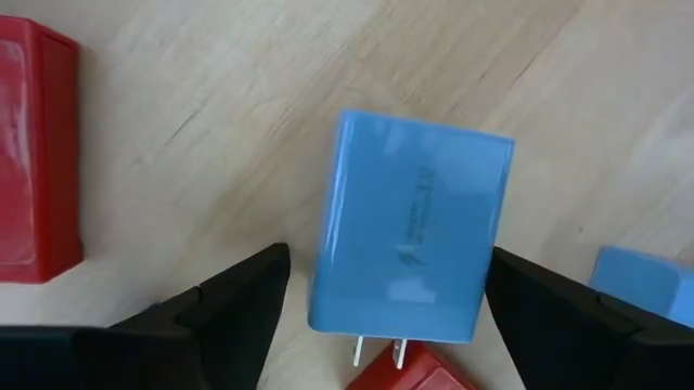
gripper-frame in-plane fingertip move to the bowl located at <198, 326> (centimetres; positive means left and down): Not found.
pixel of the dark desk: Dark desk not found.
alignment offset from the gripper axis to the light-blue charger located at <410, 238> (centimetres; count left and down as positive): -0.4, -1.8
